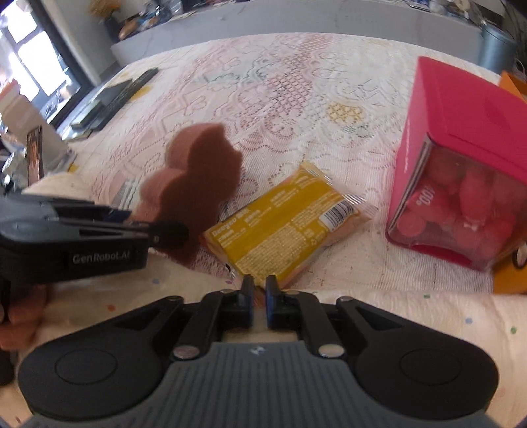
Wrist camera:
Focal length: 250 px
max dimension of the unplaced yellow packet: 4.2 inches.
